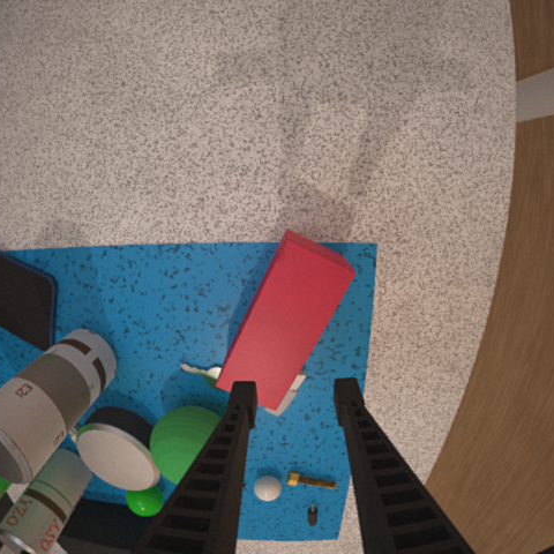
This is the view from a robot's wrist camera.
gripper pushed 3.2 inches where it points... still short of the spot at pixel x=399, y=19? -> yes
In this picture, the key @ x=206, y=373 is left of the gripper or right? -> left
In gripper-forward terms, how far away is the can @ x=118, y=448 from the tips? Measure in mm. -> 74 millimetres
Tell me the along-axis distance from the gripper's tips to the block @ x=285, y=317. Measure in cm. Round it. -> 6 centimetres
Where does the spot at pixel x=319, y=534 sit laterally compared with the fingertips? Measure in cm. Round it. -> 4 centimetres right
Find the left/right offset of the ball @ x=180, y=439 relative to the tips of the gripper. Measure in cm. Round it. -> 8 centimetres left
